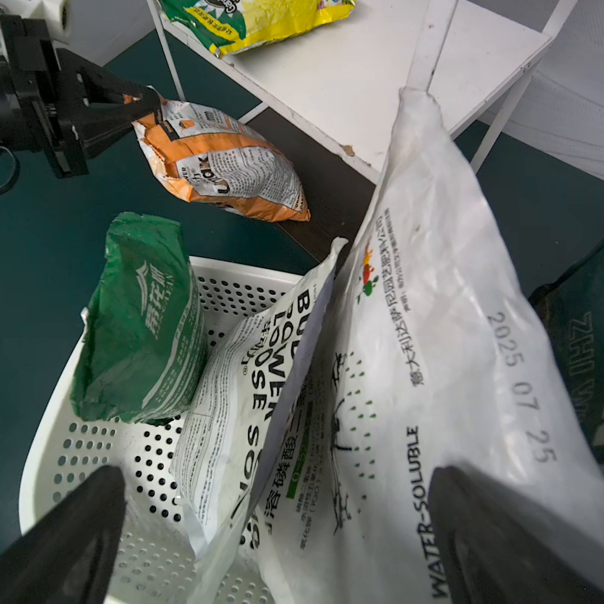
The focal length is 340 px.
Q1. Which lies at the greater depth: the white bag located at (433, 386) or the orange fertilizer bag located at (215, 162)?
[A] the orange fertilizer bag [B] the white bag
A1. [A] the orange fertilizer bag

Q2. Which lies at the greater depth: the green bag located at (145, 341) or the perforated basket located at (74, 445)?
[A] the perforated basket [B] the green bag
A2. [A] the perforated basket

Q3. Give an estimate of the overall length of the orange fertilizer bag located at (215, 162).
[A] 0.605 m [B] 0.083 m [C] 0.313 m [D] 0.161 m
A3. [D] 0.161 m

